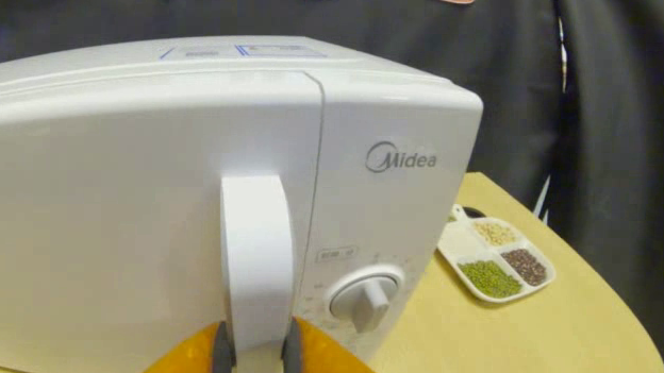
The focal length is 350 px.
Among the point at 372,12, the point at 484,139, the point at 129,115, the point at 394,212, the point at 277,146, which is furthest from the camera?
the point at 484,139

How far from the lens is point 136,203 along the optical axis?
4.26 inches

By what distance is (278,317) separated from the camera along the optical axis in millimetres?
109

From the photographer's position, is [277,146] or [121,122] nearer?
[121,122]

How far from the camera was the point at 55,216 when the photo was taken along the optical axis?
0.325 feet

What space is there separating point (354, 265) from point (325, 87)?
3.68 inches

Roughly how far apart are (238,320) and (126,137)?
0.08 meters

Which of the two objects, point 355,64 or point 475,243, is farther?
point 475,243

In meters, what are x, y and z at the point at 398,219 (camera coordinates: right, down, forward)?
(0.031, 0.017, 0.153)

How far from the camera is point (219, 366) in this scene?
98 millimetres

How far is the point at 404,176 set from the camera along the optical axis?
14.1 centimetres

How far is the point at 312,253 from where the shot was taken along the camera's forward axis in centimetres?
14.6

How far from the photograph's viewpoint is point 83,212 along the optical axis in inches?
4.03

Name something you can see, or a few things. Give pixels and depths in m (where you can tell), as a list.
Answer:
- light wooden table (531, 370)
- upright door handle (256, 274): 0.098 m
- white microwave oven (84, 221): 0.104 m
- round dial (366, 298): 0.163 m

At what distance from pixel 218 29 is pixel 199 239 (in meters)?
0.55

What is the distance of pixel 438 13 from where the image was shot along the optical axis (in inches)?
25.74

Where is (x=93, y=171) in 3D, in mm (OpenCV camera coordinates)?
(-81, -6, 96)

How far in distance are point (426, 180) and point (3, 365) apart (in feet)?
1.12
